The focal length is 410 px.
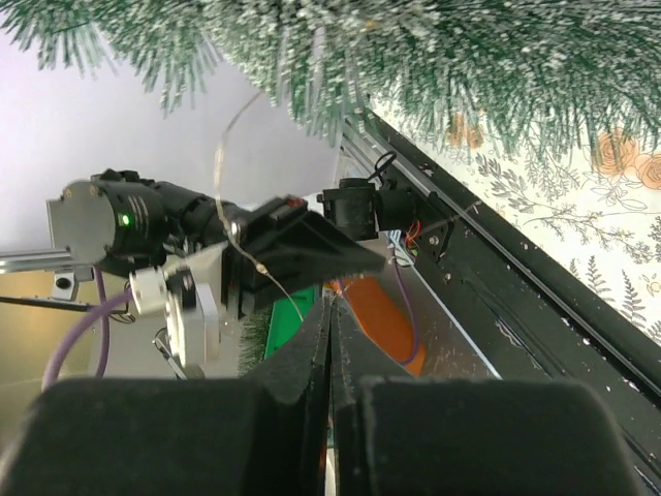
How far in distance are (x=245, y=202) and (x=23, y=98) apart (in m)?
0.413

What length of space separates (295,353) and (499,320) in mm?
444

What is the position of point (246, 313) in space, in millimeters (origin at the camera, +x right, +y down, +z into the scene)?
(-66, 46, 303)

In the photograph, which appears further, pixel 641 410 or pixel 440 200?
pixel 440 200

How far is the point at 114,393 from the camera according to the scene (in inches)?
1.29

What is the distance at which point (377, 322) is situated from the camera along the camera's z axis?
2.144 feet

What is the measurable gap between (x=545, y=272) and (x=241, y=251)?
0.317 meters

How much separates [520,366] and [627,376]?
117mm

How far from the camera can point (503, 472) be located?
0.029 m

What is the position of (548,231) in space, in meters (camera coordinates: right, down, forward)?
(0.217, -0.021, 0.408)

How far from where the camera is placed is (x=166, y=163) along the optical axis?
0.777 m

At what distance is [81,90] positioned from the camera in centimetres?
65.5

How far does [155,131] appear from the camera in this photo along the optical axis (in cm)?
73.4

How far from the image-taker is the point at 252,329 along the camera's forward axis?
73.8 centimetres

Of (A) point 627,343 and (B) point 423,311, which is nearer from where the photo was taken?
(A) point 627,343

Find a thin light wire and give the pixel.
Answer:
(217,176)

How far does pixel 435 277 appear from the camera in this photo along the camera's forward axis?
23.32 inches

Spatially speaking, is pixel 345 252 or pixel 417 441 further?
pixel 345 252
